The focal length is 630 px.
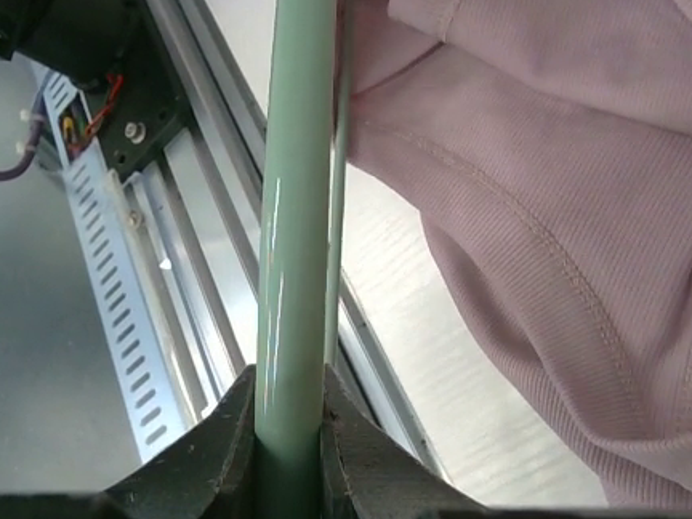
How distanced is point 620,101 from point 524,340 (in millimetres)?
79

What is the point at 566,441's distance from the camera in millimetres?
195

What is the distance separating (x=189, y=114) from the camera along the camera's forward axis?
0.372m

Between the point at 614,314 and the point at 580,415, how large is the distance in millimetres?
35

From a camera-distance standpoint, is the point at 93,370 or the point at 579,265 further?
the point at 93,370

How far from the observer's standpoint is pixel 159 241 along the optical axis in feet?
1.192

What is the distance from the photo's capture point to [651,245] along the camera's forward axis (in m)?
0.190

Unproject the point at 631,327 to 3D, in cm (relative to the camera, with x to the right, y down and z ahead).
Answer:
(8.6, 2.1, 19.2)

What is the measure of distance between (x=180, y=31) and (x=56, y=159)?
13.9 cm

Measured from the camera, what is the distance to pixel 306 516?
96mm

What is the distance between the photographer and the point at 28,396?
40.5 cm

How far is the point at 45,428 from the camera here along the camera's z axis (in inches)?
15.28

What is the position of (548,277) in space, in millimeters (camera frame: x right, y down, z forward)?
(64, 6, 203)

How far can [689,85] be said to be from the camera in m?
0.190

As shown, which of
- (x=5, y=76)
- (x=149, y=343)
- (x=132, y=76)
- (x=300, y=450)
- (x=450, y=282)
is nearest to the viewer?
(x=300, y=450)

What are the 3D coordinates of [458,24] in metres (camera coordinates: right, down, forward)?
(0.039, -0.080, 0.223)

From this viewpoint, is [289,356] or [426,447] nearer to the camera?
[289,356]

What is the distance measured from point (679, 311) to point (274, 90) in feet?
0.457

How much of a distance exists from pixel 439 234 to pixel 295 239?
0.127m

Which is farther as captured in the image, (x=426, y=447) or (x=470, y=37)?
(x=426, y=447)

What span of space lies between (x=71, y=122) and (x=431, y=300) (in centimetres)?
31.3

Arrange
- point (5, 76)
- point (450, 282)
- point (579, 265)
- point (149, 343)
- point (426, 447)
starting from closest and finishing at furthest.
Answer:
point (579, 265), point (450, 282), point (426, 447), point (149, 343), point (5, 76)

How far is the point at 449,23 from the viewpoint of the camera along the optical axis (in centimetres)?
22.5
